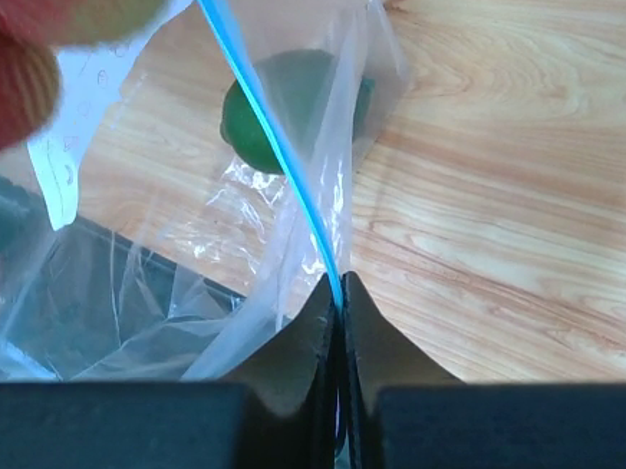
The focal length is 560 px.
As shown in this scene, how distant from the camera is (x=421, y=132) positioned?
1.012 ft

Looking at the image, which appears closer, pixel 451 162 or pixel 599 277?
pixel 599 277

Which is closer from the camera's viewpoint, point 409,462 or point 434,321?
point 409,462

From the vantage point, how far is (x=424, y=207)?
0.31 meters

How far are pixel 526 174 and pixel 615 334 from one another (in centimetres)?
8.9

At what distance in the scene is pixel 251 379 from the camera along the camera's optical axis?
0.08 metres

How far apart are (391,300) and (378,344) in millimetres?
226

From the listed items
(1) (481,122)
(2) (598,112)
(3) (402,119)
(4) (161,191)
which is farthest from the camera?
(4) (161,191)

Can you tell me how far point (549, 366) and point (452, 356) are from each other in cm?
5.0

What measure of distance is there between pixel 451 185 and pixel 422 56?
7.6cm

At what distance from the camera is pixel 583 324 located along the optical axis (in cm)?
26.5

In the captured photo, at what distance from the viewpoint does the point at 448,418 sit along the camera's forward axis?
0.03 meters

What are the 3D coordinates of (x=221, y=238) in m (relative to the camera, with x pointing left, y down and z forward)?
(0.061, 0.003, 0.384)

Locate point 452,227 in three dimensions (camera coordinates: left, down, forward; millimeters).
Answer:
(-76, -4, 299)

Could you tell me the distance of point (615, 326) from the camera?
0.26 m

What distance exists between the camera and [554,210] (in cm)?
27.1

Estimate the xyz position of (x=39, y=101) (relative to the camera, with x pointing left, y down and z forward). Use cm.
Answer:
(3.6, -1.8, 7.5)

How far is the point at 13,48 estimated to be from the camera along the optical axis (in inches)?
2.73

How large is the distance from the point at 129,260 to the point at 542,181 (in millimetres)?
303

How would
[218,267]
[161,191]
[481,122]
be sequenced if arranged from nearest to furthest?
[481,122], [218,267], [161,191]

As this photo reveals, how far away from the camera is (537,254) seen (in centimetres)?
27.6

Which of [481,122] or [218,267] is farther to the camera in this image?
[218,267]

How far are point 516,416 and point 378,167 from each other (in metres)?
0.29
